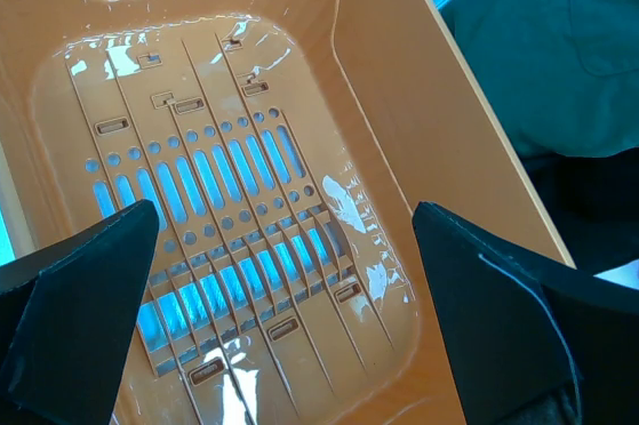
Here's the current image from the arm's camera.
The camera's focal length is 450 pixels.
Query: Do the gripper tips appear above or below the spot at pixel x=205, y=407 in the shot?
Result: Above
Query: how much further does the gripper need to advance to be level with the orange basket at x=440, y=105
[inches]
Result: 6 inches
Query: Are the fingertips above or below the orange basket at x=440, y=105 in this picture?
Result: Below
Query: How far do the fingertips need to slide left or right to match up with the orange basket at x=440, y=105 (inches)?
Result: Right: 4 inches
